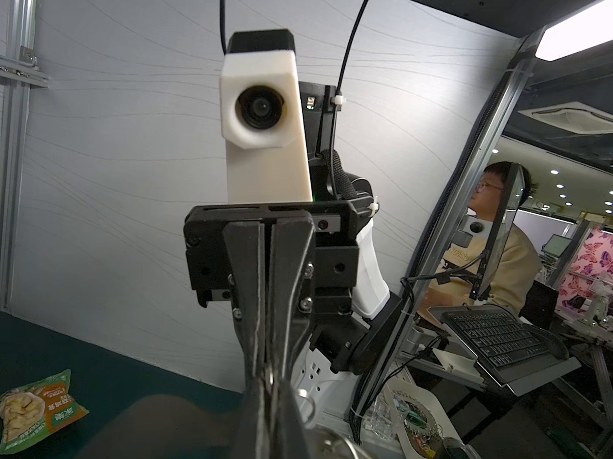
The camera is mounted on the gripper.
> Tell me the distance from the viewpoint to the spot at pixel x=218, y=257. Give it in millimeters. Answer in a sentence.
Measured from the camera, the spot at pixel x=218, y=257 is 175 mm away.
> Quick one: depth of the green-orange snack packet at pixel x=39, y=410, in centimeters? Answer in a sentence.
Along the camera's viewing axis, the green-orange snack packet at pixel x=39, y=410 is 48.9 cm out.
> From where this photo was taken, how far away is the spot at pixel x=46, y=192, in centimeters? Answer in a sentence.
The spot at pixel x=46, y=192 appears at a camera distance of 66.9 cm.
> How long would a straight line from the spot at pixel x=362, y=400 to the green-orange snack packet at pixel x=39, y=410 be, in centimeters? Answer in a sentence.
The real-world distance between the spot at pixel x=362, y=400 and the green-orange snack packet at pixel x=39, y=410 is approximately 71.1 cm.
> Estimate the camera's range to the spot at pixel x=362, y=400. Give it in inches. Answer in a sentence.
Seen from the camera, the spot at pixel x=362, y=400 lies at a depth of 30.6 in.
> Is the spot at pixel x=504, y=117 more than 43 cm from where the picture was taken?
yes
